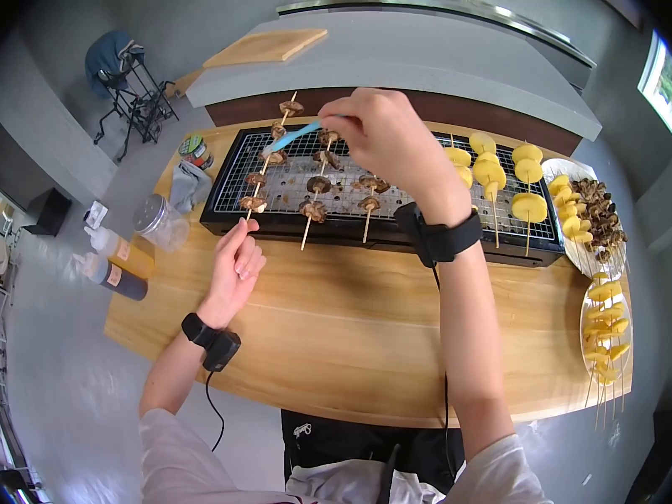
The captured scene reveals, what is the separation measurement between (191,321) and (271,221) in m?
0.197

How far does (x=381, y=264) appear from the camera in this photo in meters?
0.386

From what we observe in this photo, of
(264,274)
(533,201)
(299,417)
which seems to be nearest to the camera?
(533,201)

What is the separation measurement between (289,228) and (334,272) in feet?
0.316

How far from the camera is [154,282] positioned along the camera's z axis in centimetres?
42.7

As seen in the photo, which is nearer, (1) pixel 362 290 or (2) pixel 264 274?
(1) pixel 362 290

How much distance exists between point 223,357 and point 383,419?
0.242 meters

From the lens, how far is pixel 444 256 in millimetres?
207

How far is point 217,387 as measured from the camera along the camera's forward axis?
0.338m

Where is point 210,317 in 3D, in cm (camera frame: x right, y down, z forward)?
(-18.2, 9.4, 33.4)

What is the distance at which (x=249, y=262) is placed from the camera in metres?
0.344

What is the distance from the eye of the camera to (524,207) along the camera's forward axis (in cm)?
30.4

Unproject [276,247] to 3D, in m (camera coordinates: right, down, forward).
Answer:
(-0.099, -0.008, 0.428)

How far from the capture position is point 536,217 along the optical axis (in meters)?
0.293

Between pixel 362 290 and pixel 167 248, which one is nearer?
pixel 362 290

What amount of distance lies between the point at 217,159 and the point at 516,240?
2.127 feet

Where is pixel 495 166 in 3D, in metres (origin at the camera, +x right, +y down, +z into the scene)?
(0.233, -0.127, 0.312)

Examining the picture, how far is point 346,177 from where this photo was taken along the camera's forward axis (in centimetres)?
45.1

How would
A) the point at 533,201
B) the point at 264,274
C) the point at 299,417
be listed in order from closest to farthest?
the point at 533,201 → the point at 264,274 → the point at 299,417

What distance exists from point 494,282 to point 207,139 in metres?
0.721

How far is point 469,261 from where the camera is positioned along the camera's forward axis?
8.26 inches

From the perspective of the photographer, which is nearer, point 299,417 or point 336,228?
point 336,228

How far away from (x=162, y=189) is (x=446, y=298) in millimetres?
625
